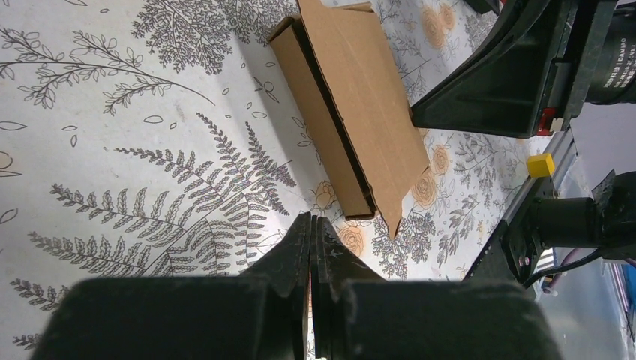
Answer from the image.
Operator: Give me the depth of the spot at pixel (491, 176). (Unit: meters) Round it.
Robot: Its depth is about 0.39 meters.
Operator: I want to know how far the spot at pixel (597, 310) is from the camera. (Unit: meters) Round it.
Robot: Approximately 0.59 meters.
Operator: Let me know the depth of the spot at pixel (476, 106). (Unit: meters) Round it.
Robot: The camera is 0.23 meters from the spot at pixel (476, 106).
Operator: Judging by depth only, is the spot at pixel (430, 243) nearer to the viewer than the spot at pixel (155, 232)?
Robot: No
Operator: What depth would a depth sensor at the camera report for the spot at pixel (52, 72) (meters)? Round it.
Robot: The depth is 0.13 meters.
